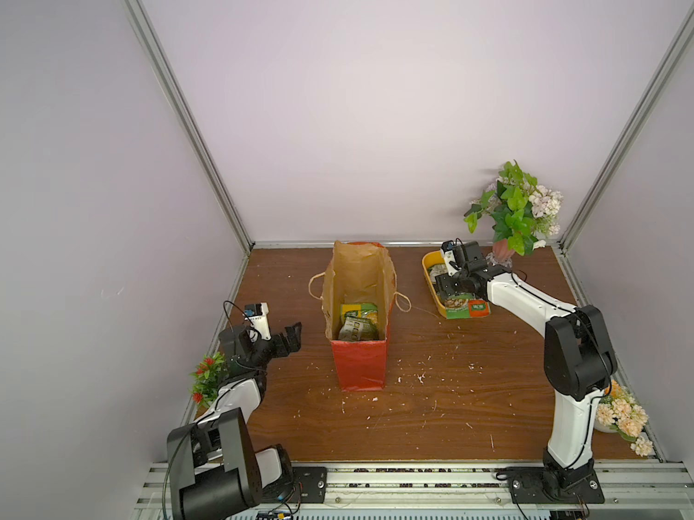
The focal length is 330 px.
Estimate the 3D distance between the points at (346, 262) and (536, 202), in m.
0.550
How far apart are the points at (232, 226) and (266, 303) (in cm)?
48.0
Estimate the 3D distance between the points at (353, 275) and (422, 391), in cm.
37.7
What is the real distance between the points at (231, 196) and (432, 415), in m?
0.928
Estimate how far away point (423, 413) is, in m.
0.852
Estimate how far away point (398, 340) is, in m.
0.994
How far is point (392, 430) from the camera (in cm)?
83.1
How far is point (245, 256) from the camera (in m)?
1.280
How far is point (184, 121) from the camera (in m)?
0.886
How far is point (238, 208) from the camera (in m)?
1.164
